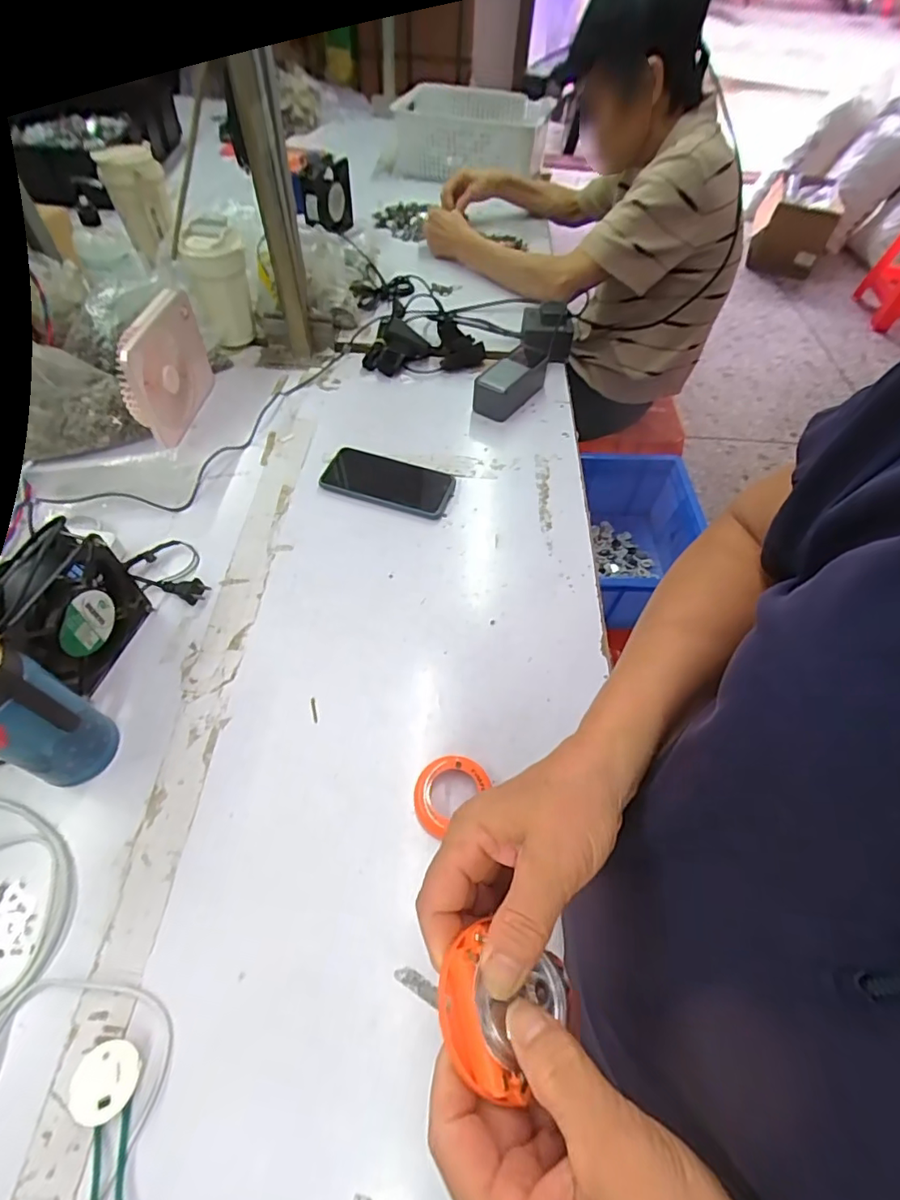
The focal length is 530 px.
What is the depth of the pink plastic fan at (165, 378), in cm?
67.2
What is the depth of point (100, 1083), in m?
0.328
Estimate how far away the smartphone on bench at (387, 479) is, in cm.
65.7
